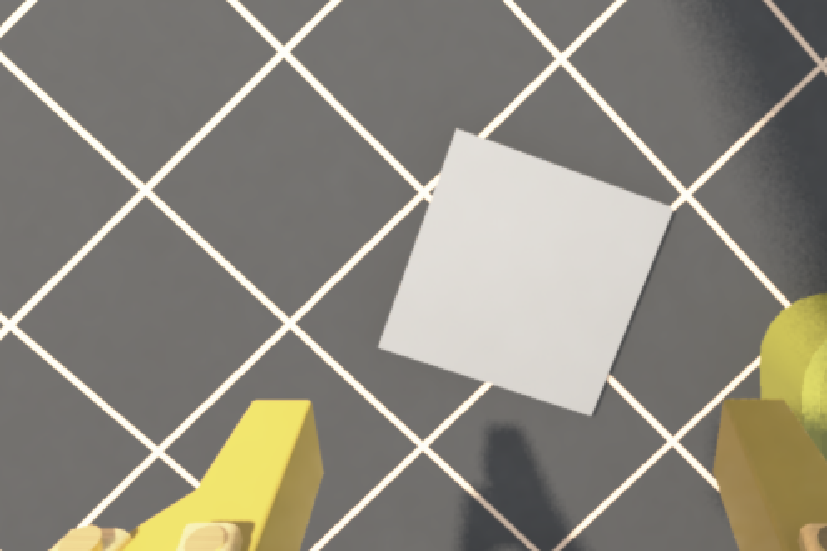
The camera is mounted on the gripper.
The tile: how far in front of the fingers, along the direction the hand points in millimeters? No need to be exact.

90 mm

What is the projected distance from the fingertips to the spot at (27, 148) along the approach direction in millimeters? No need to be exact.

92 mm

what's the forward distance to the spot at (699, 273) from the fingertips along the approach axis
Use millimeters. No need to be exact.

99 mm

